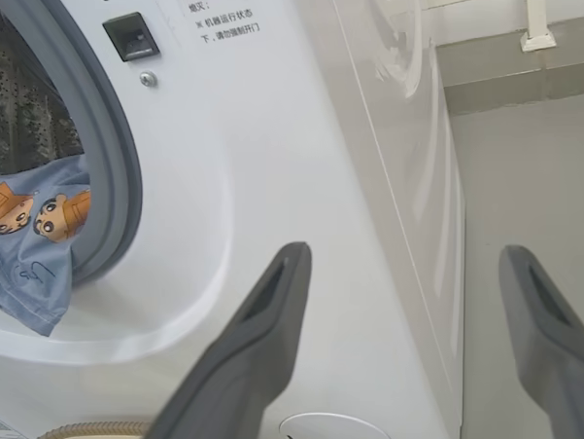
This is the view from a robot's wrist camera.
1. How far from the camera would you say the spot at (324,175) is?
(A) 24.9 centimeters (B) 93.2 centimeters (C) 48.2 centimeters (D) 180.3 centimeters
A
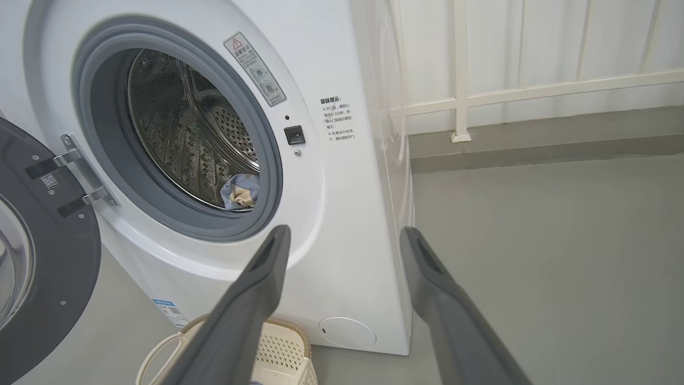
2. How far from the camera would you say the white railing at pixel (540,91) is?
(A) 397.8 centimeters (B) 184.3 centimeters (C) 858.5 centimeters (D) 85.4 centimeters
D
